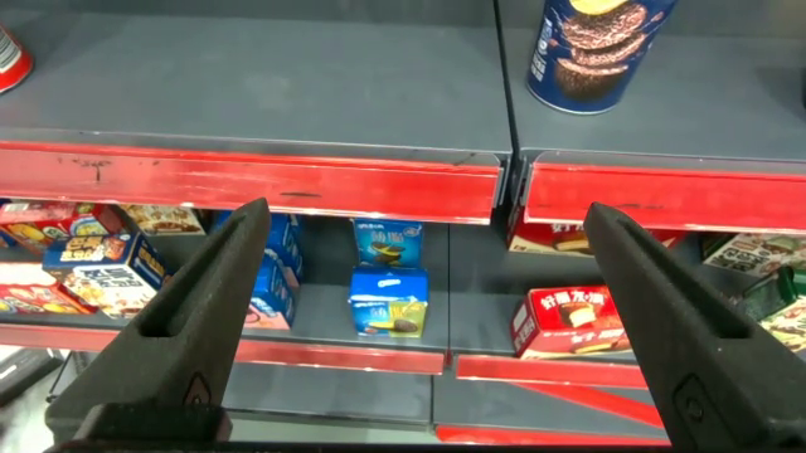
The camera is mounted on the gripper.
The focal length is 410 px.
Q1. Filling the blank in 'the red shelf lip is to the ___ of the grey shelf deck', which word makes it true, right or left?
A: left
B: right
A1. B

Q2. After a 90-degree counterclockwise rotation of the image, is the red shelf lip positioned below or above the grey shelf deck?
A: above
B: below
A2. A

